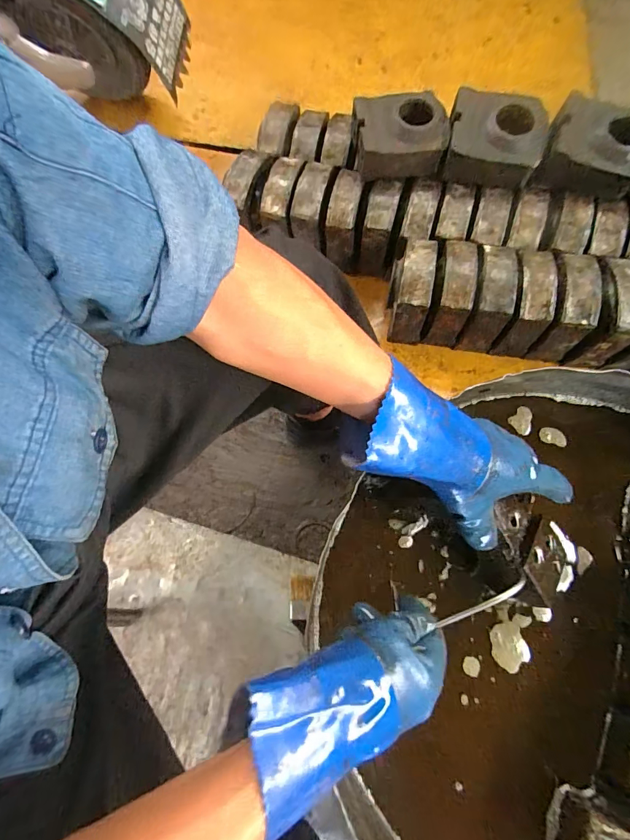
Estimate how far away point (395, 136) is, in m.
0.768
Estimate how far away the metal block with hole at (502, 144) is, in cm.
81.3
